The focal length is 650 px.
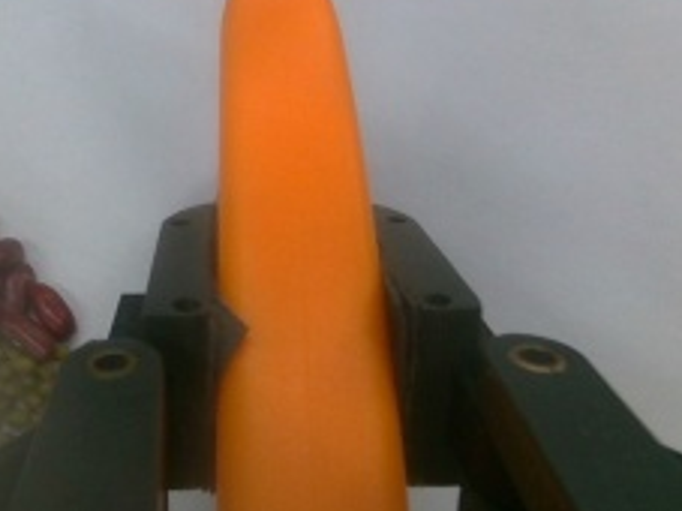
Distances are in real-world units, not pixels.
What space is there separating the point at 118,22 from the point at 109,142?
52 mm

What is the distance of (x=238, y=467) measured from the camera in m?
0.073

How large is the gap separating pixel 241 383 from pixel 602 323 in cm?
11.8

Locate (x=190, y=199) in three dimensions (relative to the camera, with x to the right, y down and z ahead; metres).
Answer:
(-0.041, -0.015, 0.173)

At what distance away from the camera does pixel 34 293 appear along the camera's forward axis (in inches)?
5.94

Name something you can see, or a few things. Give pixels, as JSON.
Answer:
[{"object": "hand brush", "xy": [286, 85]}]

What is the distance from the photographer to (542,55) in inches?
8.52

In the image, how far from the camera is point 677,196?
0.633 ft

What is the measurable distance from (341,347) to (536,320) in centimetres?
10.0

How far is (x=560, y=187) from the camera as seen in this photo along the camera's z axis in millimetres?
190

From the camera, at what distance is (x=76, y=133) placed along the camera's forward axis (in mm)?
179

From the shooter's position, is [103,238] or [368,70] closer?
[103,238]

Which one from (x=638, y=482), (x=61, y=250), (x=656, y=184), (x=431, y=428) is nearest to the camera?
(x=638, y=482)

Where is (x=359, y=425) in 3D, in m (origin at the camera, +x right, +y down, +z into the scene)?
(0.002, 0.019, 0.076)

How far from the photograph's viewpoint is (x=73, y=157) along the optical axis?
0.175 meters

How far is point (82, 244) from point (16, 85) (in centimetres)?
6.4

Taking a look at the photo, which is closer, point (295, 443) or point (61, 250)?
point (295, 443)

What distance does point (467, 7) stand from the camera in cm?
22.5
